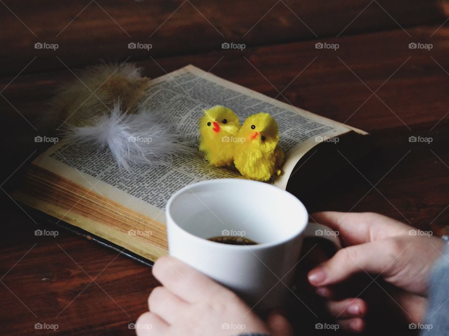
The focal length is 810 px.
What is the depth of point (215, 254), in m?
0.44
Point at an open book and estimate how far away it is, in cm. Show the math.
Location: (145, 186)
Edge pixels: (41, 211), (358, 130)
Apparent span = sqrt((358 - 41)**2 + (211 - 130)**2) = 327 px
True span ~ 24.0 cm
Distance = focal length * true span / apparent span = 810 * 24.0 / 327 = 59.4 cm
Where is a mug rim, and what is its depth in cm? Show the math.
Location: (238, 182)
Edge pixels: (165, 209), (307, 220)
Apparent span = sqrt((307 - 165)**2 + (220 - 209)**2) = 142 px
True span ~ 8.0 cm
Distance = focal length * true span / apparent span = 810 * 8.0 / 142 = 45.6 cm
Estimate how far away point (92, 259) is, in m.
0.55
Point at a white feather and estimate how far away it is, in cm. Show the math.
Location: (131, 137)
Edge pixels: (67, 128), (195, 151)
Apparent span = sqrt((195 - 67)**2 + (151 - 128)**2) = 130 px
True span ~ 9.9 cm
Distance = focal length * true span / apparent span = 810 * 9.9 / 130 = 61.7 cm
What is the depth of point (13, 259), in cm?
54.5
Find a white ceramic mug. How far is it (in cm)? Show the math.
Location: (245, 222)
Edge pixels: (167, 205), (338, 244)
Apparent span = sqrt((338 - 167)**2 + (244 - 205)**2) = 175 px
True span ~ 10.2 cm
Distance = focal length * true span / apparent span = 810 * 10.2 / 175 = 47.2 cm
